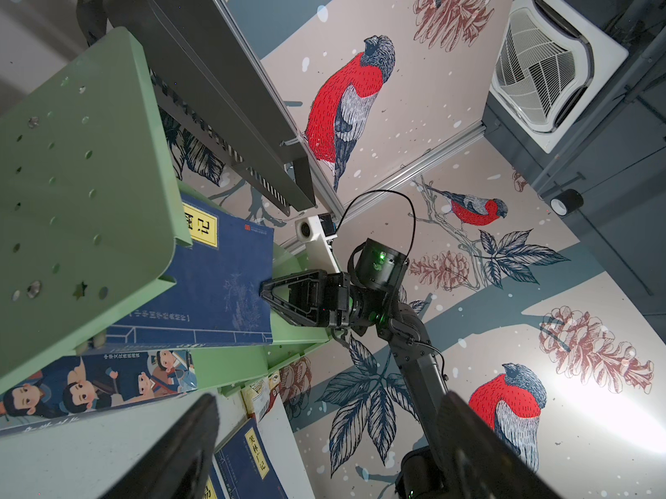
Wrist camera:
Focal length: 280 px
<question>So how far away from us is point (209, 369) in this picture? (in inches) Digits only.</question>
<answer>17.7</answer>
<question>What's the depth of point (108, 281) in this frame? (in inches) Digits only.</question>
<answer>5.4</answer>
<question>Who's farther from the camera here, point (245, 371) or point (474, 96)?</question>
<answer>point (474, 96)</answer>
